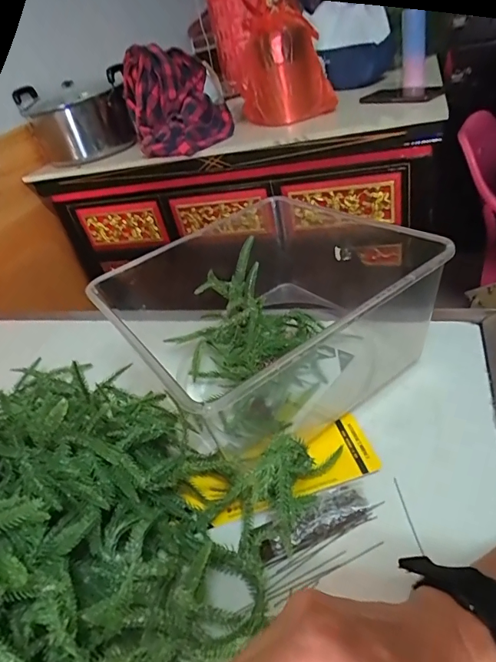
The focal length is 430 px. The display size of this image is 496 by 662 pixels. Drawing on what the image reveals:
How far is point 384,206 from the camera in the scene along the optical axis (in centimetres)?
92.9

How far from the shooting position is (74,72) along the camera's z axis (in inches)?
40.60

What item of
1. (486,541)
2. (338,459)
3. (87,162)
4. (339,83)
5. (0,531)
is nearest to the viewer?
(0,531)

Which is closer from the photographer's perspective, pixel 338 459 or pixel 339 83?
pixel 338 459

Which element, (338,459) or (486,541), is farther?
(338,459)

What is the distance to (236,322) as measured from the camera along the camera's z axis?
0.551 metres

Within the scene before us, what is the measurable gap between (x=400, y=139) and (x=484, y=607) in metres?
0.781

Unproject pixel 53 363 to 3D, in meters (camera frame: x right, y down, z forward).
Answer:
(-0.319, 0.054, 0.712)

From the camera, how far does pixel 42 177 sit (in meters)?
1.085

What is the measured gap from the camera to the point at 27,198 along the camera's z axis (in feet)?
3.597

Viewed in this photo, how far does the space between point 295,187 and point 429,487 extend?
0.726 meters

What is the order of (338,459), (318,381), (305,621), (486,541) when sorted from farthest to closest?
(318,381) > (338,459) > (486,541) > (305,621)

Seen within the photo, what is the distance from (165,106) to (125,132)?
139mm

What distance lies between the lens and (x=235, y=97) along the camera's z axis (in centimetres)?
117.6

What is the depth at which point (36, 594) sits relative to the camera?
0.285 meters

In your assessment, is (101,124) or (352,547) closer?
(352,547)

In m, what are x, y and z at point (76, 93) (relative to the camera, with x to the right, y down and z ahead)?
(-0.417, -0.577, 1.054)

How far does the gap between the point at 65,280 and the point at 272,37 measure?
78.8 cm

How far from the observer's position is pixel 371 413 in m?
0.456

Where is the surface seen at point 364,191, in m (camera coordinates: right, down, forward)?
(0.244, -0.292, 0.909)

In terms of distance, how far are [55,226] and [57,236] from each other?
0.092 feet

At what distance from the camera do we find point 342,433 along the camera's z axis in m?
0.442

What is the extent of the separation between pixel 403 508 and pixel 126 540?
230 millimetres
